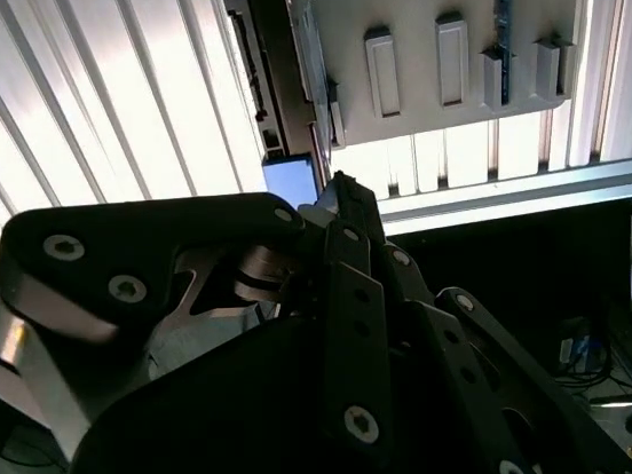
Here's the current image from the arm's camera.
3D dist the surface at (253, 135) to the surface at (324, 228): 23.4 centimetres
Distance (the surface at (80, 125), the surface at (488, 461)): 35.9 centimetres
the surface at (253, 135) compared to the surface at (142, 237), nearer: The surface at (142, 237)
d(the surface at (142, 237), the surface at (487, 104)): 28.9 centimetres
distance camera to the surface at (488, 461): 6.5 centimetres
closer: the surface at (487, 104) or the surface at (324, 228): The surface at (324, 228)
range to the surface at (80, 125): 33.8 centimetres
viewer distance to the surface at (575, 362): 108.5 centimetres
